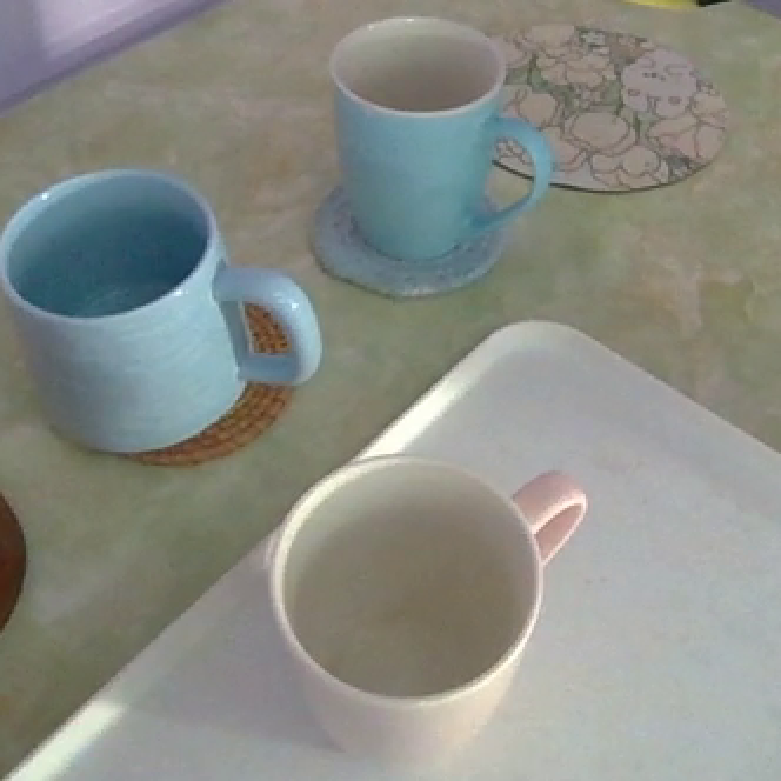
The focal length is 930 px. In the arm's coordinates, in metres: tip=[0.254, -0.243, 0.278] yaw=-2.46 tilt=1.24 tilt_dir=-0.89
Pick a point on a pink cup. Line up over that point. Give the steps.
Pink cup: pixel (410, 603)
Spot straight below the gripper: below the image
Offset right in the image ≈ 0.001 m
Offset up in the image ≈ 0.120 m
Image right, in the arm's axes = (cos(yaw), sin(yaw)) = (cos(-2.46), sin(-2.46)) = (-0.777, -0.630)
Image up, in the arm's axes = (-sin(yaw), cos(yaw)) = (0.630, -0.777)
Move = offset right × image right + offset up × image up = 0.001 × (-0.777, -0.630) + 0.120 × (0.630, -0.777) = (0.075, -0.094) m
Target = tip + move = (0.254, -0.243) + (0.075, -0.094) = (0.329, -0.337) m
Length of the move = √(0.075² + (-0.094)²) = 0.120 m
Lined up before moving (within 0.02 m)? 0.120 ≥ 0.02, so no
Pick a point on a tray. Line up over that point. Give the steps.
Tray: pixel (711, 673)
Spot straight below the gripper: below the image
Offset right in the image ≈ 0.118 m
Offset up in the image ≈ 0.105 m
Image right, in the arm's axes = (cos(yaw), sin(yaw)) = (cos(-2.46), sin(-2.46)) = (-0.777, -0.630)
Image up, in the arm's axes = (-sin(yaw), cos(yaw)) = (0.630, -0.777)
Move = offset right × image right + offset up × image up = 0.118 × (-0.777, -0.630) + 0.105 × (0.630, -0.777) = (-0.026, -0.156) m
Target = tip + move = (0.254, -0.243) + (-0.026, -0.156) = (0.228, -0.399) m
Length of the move = √((-0.026)² + (-0.156)²) = 0.158 m
Lined up before moving (within 0.02 m)? 0.158 ≥ 0.02, so no
